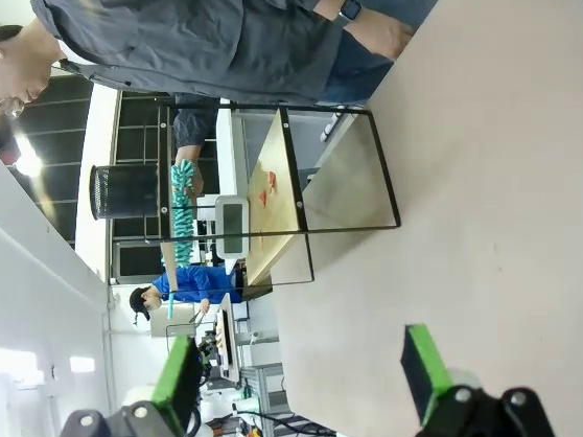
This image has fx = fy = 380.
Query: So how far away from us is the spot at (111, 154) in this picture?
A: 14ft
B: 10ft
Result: A
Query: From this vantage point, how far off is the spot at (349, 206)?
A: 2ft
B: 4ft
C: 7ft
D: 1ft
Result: A
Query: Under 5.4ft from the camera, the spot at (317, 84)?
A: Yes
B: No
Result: A
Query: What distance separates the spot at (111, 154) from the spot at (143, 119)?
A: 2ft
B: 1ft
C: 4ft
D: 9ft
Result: A
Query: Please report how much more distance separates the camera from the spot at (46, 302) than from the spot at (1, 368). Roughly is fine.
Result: 4ft
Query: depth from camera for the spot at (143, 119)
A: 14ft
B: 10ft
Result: A
